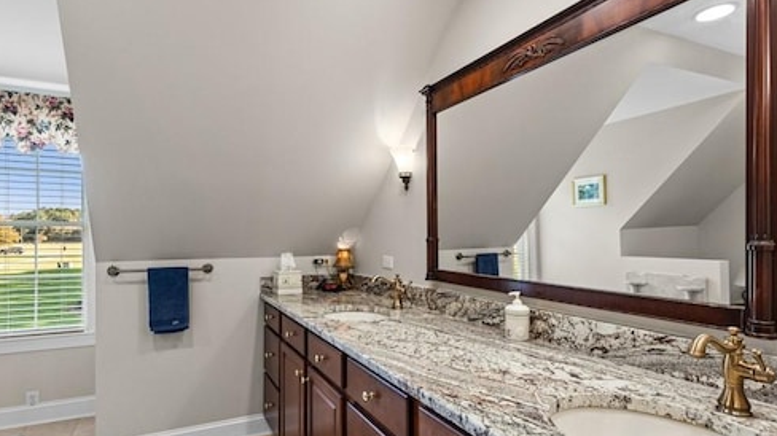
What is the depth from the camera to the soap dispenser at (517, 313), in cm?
161.2
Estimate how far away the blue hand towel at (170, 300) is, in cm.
264.8
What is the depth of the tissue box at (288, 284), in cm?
281.6
